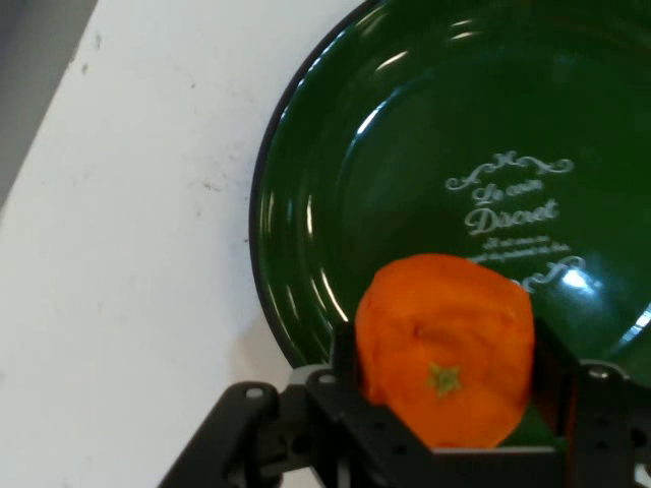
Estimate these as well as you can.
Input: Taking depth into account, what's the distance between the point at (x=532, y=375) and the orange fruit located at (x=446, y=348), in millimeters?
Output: ~26 mm
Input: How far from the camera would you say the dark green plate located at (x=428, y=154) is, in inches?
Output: ~11.4 in
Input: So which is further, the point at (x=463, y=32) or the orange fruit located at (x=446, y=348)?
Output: The point at (x=463, y=32)
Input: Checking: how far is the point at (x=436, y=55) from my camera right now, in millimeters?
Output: ~287 mm
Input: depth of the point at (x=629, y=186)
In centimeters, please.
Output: ~27.0 cm
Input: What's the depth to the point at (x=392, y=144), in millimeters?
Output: ~294 mm
